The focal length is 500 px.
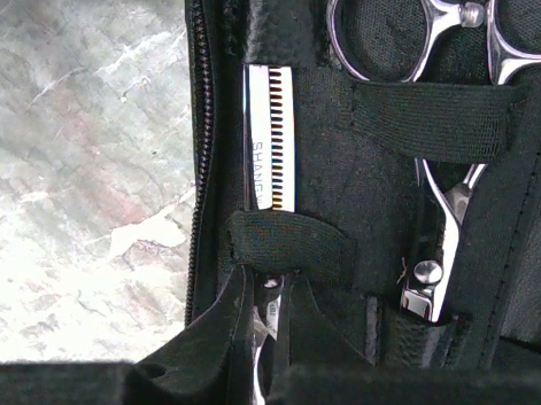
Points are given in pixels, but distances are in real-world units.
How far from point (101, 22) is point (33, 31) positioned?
23 mm

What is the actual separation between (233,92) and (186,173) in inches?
1.33

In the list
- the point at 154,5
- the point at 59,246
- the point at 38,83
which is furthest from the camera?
the point at 59,246

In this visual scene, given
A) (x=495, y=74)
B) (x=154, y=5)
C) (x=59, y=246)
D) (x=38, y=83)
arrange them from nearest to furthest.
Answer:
(x=495, y=74)
(x=154, y=5)
(x=38, y=83)
(x=59, y=246)

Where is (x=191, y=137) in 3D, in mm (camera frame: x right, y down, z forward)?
(-23, -19, 148)

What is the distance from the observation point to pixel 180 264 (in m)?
0.17

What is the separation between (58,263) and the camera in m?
0.19

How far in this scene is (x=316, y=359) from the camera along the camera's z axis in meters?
0.08

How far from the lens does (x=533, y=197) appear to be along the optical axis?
0.386 feet

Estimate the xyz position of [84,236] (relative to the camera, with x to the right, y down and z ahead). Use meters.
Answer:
(-0.065, 0.012, 0.176)

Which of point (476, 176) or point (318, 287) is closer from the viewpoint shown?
point (476, 176)

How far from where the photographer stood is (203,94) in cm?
13.2

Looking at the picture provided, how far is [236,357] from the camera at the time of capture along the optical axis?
3.21 inches

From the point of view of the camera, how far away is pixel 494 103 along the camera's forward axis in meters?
0.11

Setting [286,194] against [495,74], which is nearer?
[495,74]

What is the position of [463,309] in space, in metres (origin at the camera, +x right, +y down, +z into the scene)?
(0.054, 0.030, 0.136)

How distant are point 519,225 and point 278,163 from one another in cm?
6.3

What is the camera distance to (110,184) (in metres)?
0.16

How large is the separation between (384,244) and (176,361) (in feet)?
0.25

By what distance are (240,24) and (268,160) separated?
0.03 meters

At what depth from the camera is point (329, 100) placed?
0.408 feet

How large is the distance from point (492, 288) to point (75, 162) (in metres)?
0.13
